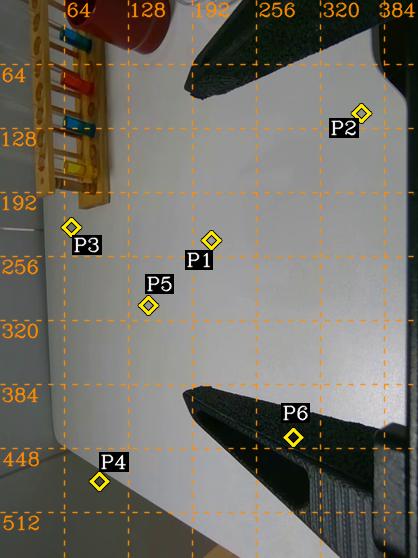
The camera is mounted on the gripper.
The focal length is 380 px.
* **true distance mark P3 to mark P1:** 0.29m
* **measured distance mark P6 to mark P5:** 0.39m
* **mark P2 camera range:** 0.28m
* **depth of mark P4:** 0.75m
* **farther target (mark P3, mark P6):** mark P3
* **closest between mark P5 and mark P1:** mark P1
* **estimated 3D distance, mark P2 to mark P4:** 0.78m
